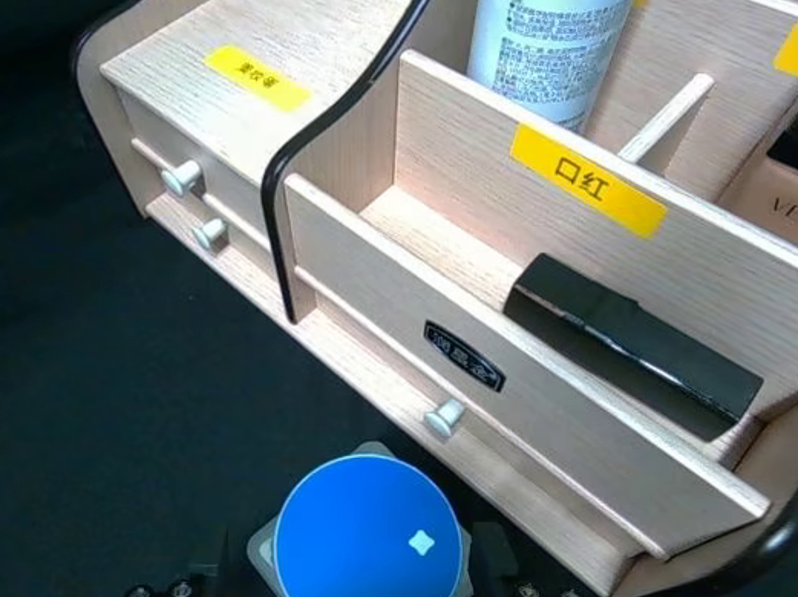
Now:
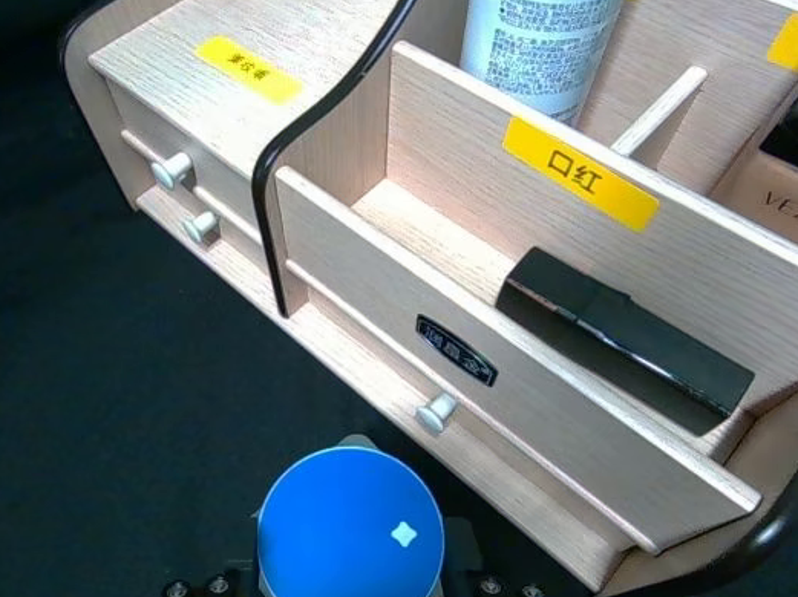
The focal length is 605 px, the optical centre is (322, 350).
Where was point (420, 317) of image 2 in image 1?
[428, 323]
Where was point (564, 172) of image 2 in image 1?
[571, 179]
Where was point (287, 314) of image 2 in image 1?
[295, 320]
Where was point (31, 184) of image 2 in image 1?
[42, 192]
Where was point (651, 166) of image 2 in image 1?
[658, 172]
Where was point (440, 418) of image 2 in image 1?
[448, 424]
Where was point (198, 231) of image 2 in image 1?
[207, 238]
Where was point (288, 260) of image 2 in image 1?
[297, 267]
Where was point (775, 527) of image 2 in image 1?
[784, 533]
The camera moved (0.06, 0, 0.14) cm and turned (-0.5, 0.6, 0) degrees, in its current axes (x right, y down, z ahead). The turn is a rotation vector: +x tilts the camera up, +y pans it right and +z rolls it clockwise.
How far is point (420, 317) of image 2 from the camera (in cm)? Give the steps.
Same point in image 1: (428, 323)
Lens distortion: small
Without the rotation = (428, 323) rotated by (0.5, -0.6, 0) degrees = (422, 318)
Disparity in x = 422 − 420 = 2 px, too small to triangulate
Estimated depth ≈ 18.6 cm
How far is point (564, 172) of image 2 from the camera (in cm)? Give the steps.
Same point in image 1: (571, 179)
Lens distortion: small
Without the rotation = (571, 179) rotated by (0.5, -0.6, 0) degrees = (564, 174)
Disparity in y = 174 − 172 = 2 px, too small to triangulate
Estimated depth ≈ 18.0 cm
